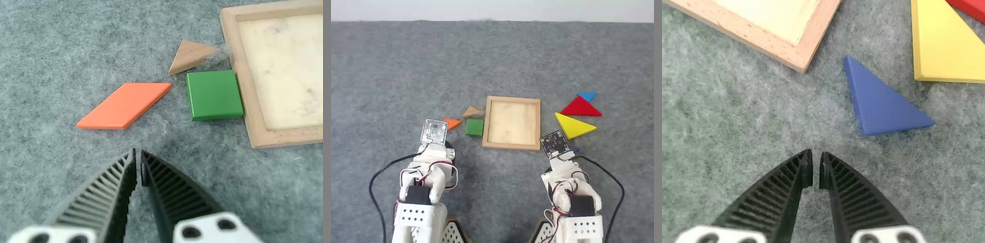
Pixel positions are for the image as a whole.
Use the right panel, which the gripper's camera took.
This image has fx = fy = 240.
the yellow triangle at (948, 42) depth from viewpoint: 15.6 cm
the blue triangle at (880, 102) depth from viewpoint: 14.1 cm
the spot at (866, 85) depth from viewpoint: 14.0 cm
the spot at (916, 198) depth from viewpoint: 15.0 cm
the spot at (909, 180) depth from viewpoint: 15.0 cm
the spot at (925, 174) depth from viewpoint: 15.2 cm
sensor-to-spot at (844, 206) distance: 9.0 cm
the blue triangle at (880, 102) / the yellow triangle at (948, 42) distance: 6.5 cm
